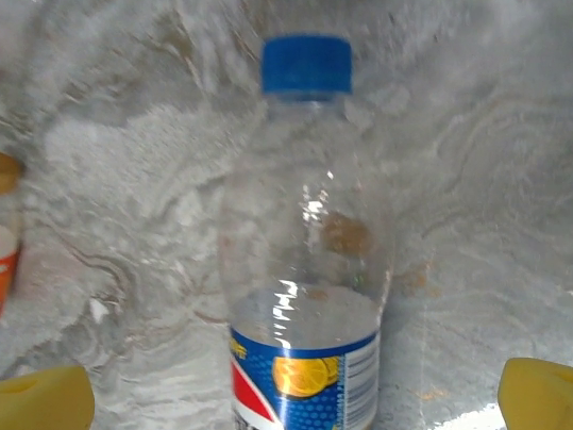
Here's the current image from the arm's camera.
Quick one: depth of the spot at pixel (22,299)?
~37.2 cm
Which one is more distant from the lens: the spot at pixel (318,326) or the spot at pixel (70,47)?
The spot at pixel (70,47)
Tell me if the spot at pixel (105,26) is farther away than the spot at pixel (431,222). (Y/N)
Y
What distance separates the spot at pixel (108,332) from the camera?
~29.9 cm
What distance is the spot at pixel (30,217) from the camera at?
~33.5 cm
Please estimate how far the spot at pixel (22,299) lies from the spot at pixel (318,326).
~34.6 cm
